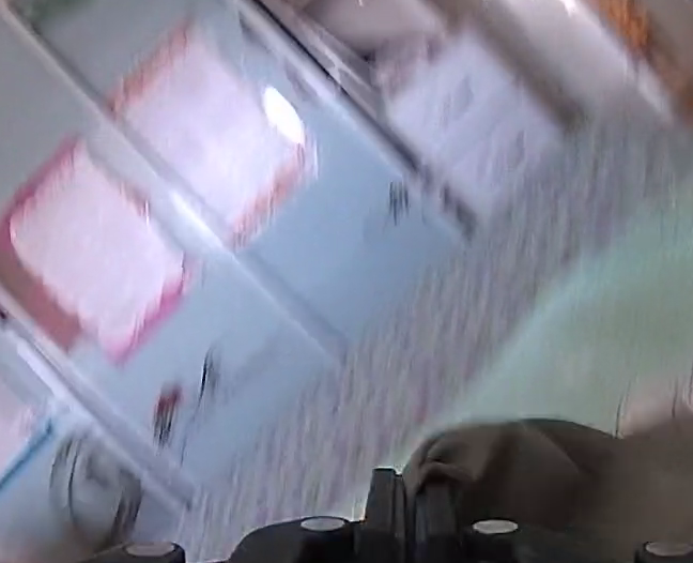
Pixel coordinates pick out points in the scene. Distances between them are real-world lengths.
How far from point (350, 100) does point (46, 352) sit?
51.15 inches

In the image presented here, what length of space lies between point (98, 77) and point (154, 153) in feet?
1.028

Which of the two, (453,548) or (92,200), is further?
(92,200)

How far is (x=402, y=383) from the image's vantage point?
1.210 metres

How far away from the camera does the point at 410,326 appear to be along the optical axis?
4.761 ft

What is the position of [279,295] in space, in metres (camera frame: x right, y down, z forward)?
(-0.214, 0.045, 2.544)

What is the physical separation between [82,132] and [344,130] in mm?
843

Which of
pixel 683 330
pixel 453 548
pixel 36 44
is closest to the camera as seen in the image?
pixel 453 548

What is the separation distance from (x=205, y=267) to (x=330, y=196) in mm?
455

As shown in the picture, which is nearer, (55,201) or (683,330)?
(683,330)

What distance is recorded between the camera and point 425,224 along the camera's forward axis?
99.32 inches

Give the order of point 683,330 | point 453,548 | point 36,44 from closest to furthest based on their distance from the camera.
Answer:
1. point 453,548
2. point 683,330
3. point 36,44

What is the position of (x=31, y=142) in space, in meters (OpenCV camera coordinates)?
(-1.032, -0.451, 2.439)

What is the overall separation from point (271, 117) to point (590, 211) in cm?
152.4

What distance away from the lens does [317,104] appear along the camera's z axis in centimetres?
245.6

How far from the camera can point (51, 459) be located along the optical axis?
8.582 feet

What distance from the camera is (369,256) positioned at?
2.536 m

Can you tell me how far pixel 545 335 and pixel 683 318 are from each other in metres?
0.233

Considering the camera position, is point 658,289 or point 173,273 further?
point 173,273

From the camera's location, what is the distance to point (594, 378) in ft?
2.345

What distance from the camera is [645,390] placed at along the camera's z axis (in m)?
0.624

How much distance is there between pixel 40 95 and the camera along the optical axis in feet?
7.928

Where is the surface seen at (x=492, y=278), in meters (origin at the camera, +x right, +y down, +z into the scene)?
(0.235, -0.005, 1.278)
